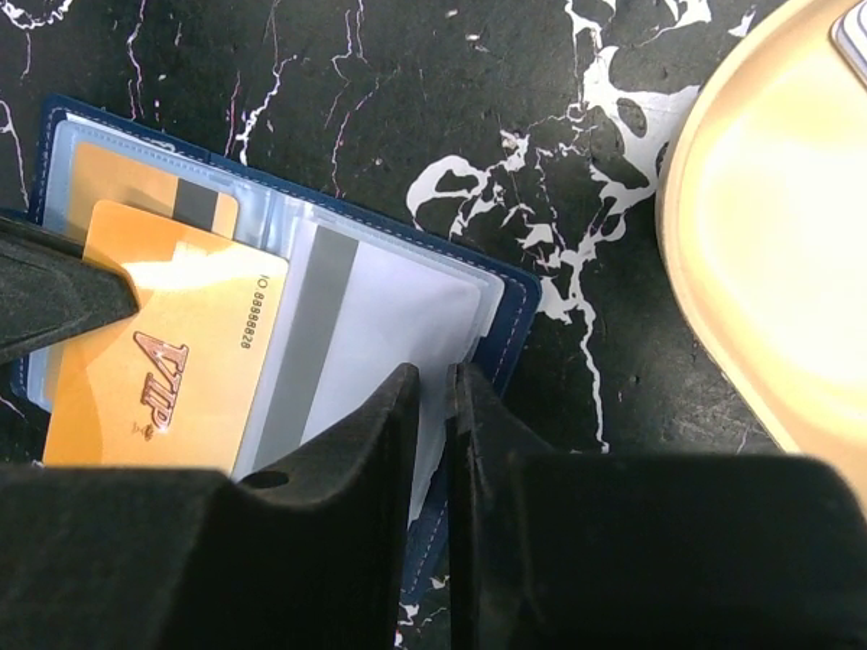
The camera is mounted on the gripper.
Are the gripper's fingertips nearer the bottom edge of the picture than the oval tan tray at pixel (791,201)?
Yes.

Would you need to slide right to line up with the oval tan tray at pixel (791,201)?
Yes

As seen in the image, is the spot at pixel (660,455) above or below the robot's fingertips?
The spot at pixel (660,455) appears below the robot's fingertips in the image.

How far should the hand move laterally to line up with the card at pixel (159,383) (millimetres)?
For the card at pixel (159,383): 81 millimetres to the left.

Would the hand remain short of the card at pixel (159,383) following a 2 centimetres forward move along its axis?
No

